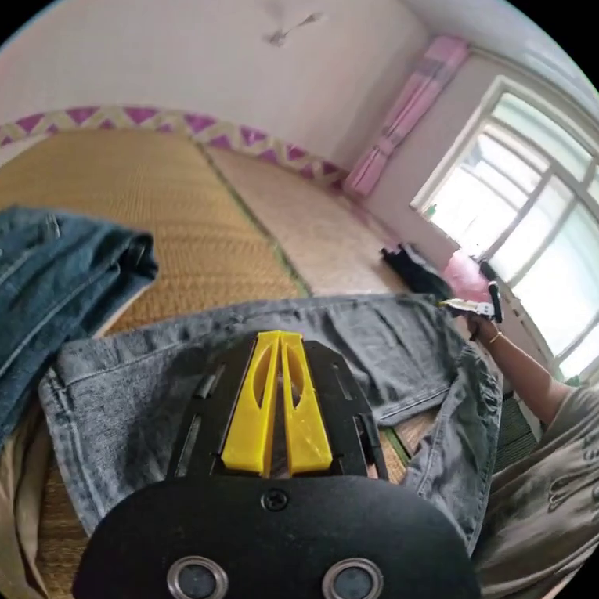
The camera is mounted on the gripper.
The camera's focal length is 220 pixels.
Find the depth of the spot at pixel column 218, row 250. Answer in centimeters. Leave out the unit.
52
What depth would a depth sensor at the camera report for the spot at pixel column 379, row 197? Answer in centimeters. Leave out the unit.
265
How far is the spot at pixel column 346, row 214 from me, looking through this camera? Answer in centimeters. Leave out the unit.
176
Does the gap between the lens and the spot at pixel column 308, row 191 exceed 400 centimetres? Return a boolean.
false
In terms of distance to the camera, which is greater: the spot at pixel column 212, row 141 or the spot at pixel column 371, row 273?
spot at pixel column 212, row 141
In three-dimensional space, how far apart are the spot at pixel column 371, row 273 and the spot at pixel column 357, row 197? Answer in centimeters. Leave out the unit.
232
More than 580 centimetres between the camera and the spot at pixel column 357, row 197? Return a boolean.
false
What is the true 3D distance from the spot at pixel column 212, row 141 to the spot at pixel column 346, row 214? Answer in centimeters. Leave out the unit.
157
